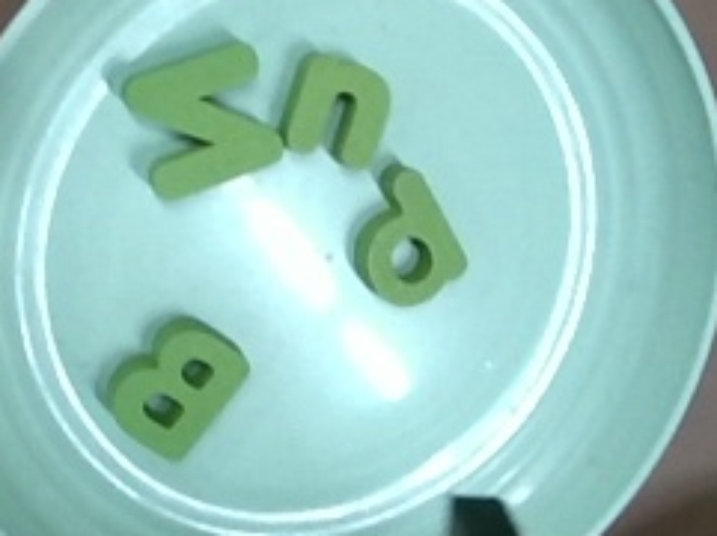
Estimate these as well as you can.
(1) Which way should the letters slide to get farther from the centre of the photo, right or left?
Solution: left
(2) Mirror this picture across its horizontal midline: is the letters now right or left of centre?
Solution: left
